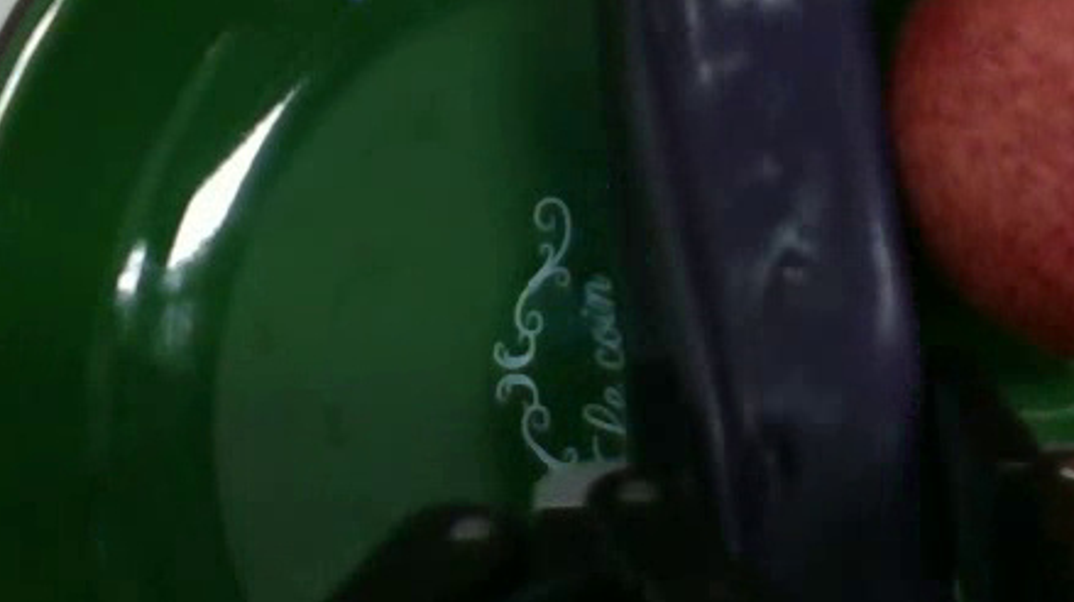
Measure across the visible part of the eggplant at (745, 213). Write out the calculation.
Physical size ≈ 3.5 cm
Edge pixels: (628, 230), (897, 192)
Apparent size = √((897 − 628)² + (230 − 192)²) = 272 px
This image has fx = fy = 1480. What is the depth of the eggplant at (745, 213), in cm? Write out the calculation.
Depth = focal length × physical size ÷ apparent size = 1480 × 3.5 ÷ 272 = 19.0 cm
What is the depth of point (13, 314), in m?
0.22
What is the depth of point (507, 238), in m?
0.23
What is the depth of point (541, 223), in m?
0.23
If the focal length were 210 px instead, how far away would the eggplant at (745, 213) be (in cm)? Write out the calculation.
Depth = focal length × physical size ÷ apparent size = 210 × 3.5 ÷ 272 = 2.7 cm
